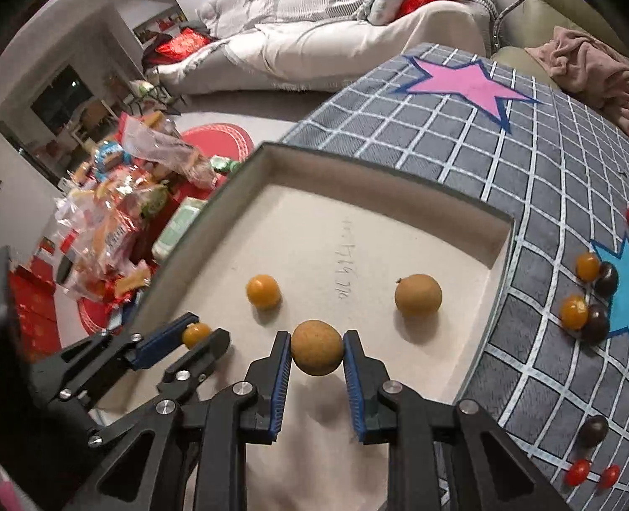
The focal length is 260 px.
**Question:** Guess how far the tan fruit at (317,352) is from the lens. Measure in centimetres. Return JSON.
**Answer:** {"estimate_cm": 10.2}

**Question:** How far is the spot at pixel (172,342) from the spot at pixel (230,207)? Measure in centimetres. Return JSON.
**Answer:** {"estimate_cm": 11.8}

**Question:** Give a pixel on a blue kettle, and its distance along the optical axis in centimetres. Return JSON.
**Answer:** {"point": null, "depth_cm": null}

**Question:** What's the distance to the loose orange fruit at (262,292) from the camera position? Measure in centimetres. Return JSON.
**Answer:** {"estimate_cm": 15.5}

